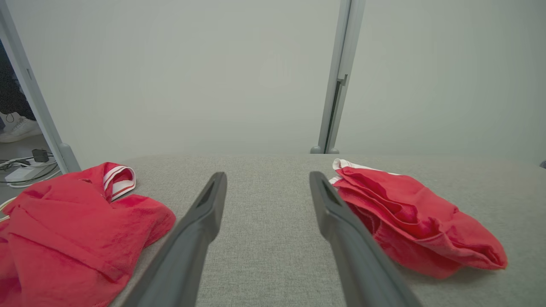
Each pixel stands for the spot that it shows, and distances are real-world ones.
Report the point-to-point distance between the point at (207, 230) and the point at (313, 121).
735 millimeters
Report the point-to-point distance between the point at (40, 220) and the point at (90, 42).
686 millimeters
Report the point-to-point distance between the point at (122, 101) and the point at (445, 34).
1069 millimeters
